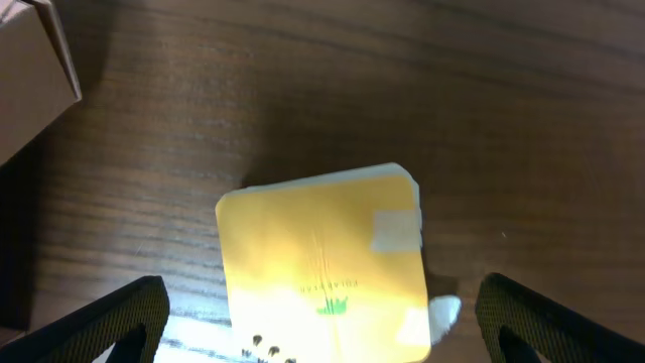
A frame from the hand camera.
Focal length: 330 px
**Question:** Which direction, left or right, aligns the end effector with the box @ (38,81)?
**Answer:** left

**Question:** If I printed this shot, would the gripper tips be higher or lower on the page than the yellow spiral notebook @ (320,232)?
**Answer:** lower

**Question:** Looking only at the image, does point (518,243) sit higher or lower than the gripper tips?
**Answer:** higher

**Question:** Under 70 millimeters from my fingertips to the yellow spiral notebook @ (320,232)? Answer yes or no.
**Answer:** yes

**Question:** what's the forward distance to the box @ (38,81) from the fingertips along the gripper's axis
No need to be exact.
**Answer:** ~5 centimeters

